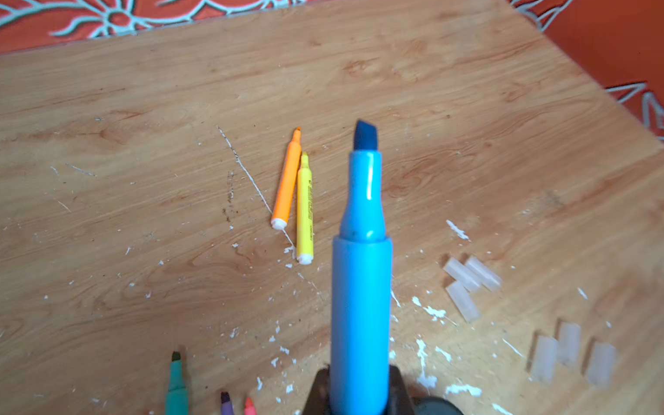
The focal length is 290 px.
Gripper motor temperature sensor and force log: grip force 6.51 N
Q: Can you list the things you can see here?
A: I can see several colorful markers, some small translucent pieces, a wood-grain tabletop with worn white marks, and a red patterned surface behind it.
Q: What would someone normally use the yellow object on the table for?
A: It looks like a marker, which is normally used for writing, coloring or highlighting.
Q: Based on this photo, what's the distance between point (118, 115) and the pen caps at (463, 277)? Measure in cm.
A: Approx. 41.0 cm.
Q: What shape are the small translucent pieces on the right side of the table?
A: They are short and roughly rectangular, like little tubes.
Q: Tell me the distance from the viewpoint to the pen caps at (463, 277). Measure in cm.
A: Approx. 27.4 cm.
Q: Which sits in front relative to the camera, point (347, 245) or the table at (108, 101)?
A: Point (347, 245).
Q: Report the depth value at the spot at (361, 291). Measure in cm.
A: Approx. 6.6 cm.
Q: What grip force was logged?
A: 6.51 N
